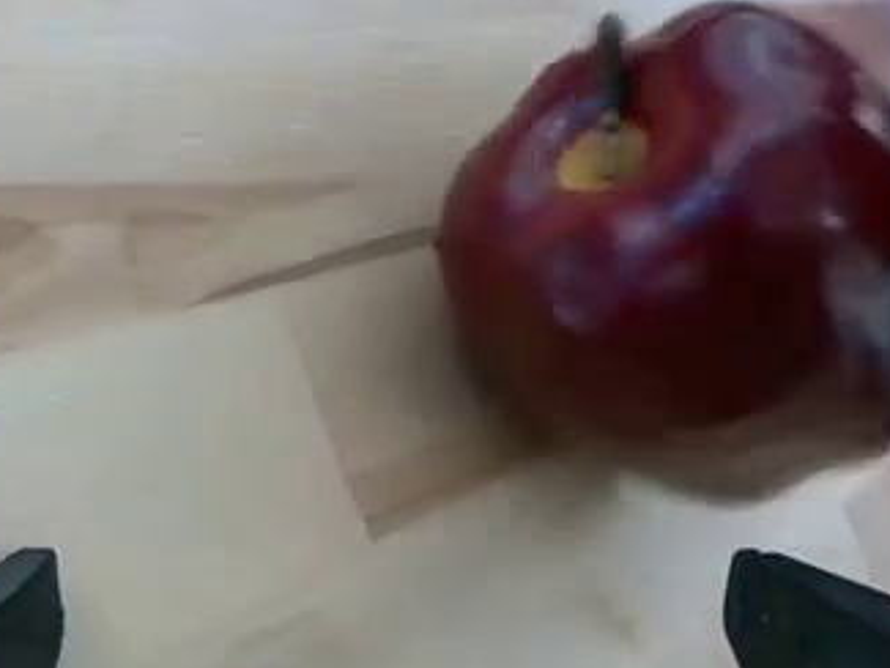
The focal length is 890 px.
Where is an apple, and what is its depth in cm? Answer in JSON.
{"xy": [683, 206], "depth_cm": 11.5}
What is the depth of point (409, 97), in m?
0.168
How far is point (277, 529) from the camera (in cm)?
13.3
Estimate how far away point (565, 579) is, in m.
0.163
